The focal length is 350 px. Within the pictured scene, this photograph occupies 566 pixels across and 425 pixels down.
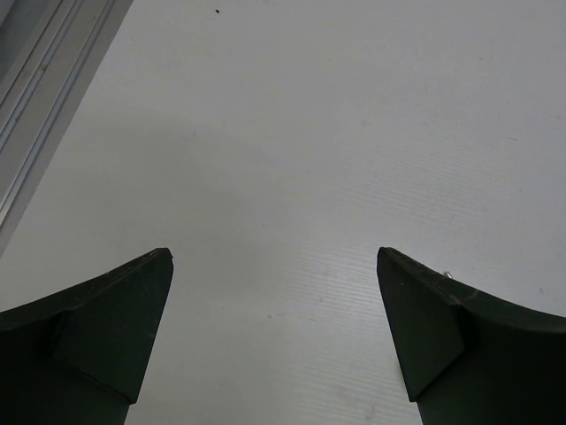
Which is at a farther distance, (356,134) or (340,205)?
(356,134)

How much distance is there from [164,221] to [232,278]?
0.07 m

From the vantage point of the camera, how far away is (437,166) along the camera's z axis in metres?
0.32

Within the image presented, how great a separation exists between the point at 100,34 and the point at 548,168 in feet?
1.51

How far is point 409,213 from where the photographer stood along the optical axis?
11.68 inches

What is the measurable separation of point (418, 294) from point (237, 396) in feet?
0.58

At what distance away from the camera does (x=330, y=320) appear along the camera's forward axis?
0.26m

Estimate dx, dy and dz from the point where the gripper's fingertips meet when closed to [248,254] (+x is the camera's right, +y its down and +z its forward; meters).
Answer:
(-0.022, 0.012, 0.119)

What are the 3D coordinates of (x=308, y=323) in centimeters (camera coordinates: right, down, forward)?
(1.7, 7.8, 25.6)

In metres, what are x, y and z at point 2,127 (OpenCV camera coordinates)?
(-0.248, -0.078, 0.299)

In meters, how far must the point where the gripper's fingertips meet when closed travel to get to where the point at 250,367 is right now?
0.13

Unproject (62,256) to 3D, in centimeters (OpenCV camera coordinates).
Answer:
(-16.3, 2.8, 25.1)

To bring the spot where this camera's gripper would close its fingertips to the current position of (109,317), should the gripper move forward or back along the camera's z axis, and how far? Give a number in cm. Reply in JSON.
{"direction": "back", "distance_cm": 5.1}

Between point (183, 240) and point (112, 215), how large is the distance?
0.191 ft

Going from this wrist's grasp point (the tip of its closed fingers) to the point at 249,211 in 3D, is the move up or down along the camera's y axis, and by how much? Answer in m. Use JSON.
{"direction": "up", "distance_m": 0.021}

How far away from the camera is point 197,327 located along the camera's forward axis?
24.6 centimetres

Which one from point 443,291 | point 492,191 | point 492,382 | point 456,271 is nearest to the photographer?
point 492,382

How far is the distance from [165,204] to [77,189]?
7.0 centimetres

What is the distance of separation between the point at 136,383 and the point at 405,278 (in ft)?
0.32

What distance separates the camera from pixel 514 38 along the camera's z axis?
388 millimetres

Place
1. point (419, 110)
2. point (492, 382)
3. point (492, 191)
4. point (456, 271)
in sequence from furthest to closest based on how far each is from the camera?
point (419, 110) → point (492, 191) → point (456, 271) → point (492, 382)

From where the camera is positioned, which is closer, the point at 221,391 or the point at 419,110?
the point at 221,391

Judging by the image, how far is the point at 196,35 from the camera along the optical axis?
1.100 feet

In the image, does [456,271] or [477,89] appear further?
[477,89]

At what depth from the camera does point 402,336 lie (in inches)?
4.71

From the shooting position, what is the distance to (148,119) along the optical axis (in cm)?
29.8

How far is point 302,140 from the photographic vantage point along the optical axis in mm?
309
